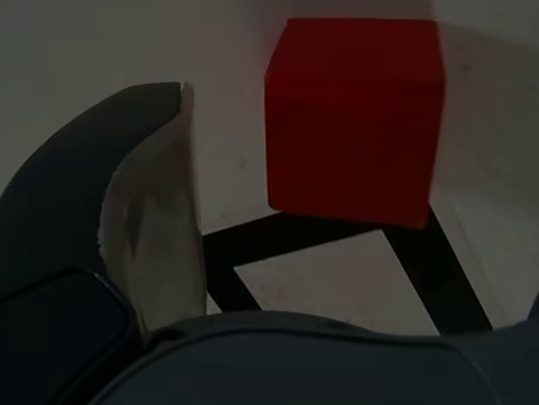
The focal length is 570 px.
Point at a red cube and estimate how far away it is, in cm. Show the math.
Position in the image: (354, 84)
Endpoints: (266, 118), (440, 124)
Apparent size = √((440 - 266)² + (124 - 118)²) = 174 px
True size ≈ 3.6 cm
Depth = focal length · true size / apparent size = 570 · 3.6 / 174 = 11.8 cm
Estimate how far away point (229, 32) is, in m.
0.171
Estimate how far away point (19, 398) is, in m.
0.060
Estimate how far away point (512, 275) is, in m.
0.186
